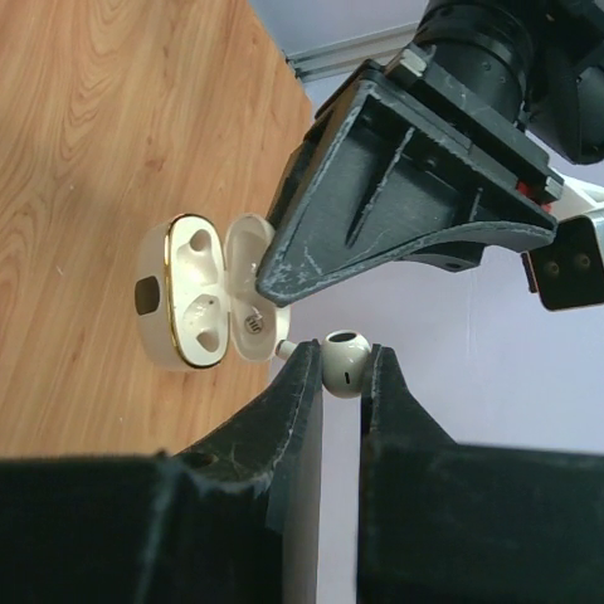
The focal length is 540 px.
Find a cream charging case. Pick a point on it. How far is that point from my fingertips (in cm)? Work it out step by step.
Where the fingertips would meet: at (337, 364), depth ≈ 14.9 cm
Cream charging case: at (203, 307), depth ≈ 18.7 cm
Forward = object depth - fingertip depth = 18.7 - 14.9 = 3.8 cm
Right of the fingertips ≈ -4.8 cm
Down from the fingertips ≈ -1.5 cm
Straight-line distance = sqrt(forward^2 + right^2 + down^2) = sqrt(3.8^2 + (-4.8)^2 + (-1.5)^2) = 6.3 cm
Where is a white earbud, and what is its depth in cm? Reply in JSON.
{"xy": [344, 346], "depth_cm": 13.7}
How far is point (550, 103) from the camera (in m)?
0.265
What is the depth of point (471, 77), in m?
0.219
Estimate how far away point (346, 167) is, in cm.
19.3
